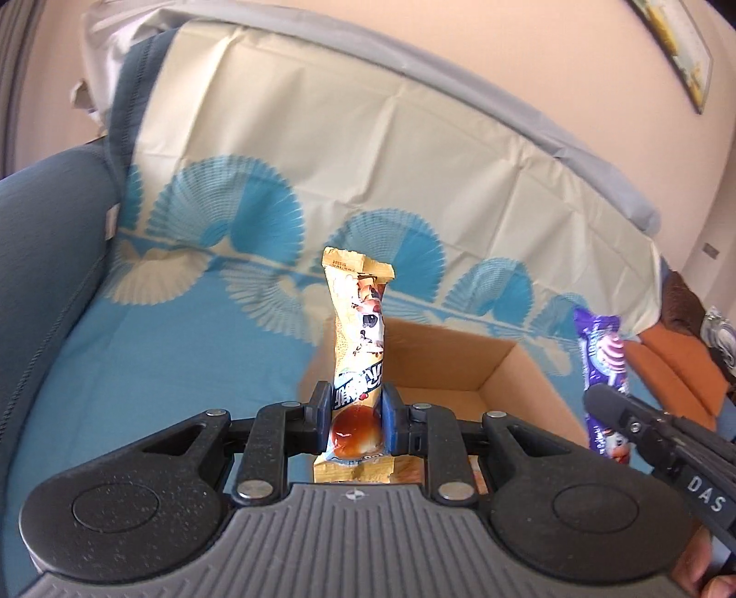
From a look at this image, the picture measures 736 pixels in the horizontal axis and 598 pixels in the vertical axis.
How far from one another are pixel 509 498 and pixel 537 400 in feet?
1.326

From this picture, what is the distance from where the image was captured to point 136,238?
1.528 feet

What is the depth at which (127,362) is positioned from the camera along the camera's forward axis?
328mm

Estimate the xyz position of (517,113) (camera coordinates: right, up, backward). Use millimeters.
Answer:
(363, 447, -633)

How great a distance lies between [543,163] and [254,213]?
0.643 m

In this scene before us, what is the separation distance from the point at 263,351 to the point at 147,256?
10.39 inches

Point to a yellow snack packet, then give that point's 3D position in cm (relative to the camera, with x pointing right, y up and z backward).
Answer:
(358,331), at (-0.1, -1.0, -14.7)

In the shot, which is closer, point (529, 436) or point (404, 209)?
point (529, 436)

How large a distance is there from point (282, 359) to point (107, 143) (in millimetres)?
450

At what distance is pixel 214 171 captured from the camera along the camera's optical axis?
46.8 centimetres

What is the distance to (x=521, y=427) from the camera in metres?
0.085

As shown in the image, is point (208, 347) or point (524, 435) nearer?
point (524, 435)

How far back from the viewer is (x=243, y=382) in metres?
0.387

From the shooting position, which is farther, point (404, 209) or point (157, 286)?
point (404, 209)

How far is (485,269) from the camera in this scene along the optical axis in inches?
28.06

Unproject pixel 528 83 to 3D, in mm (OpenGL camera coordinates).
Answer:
(441, 589, -671)

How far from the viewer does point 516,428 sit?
0.086 metres

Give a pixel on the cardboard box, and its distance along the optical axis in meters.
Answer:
(483, 364), 0.462 meters

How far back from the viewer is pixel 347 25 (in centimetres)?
47.6
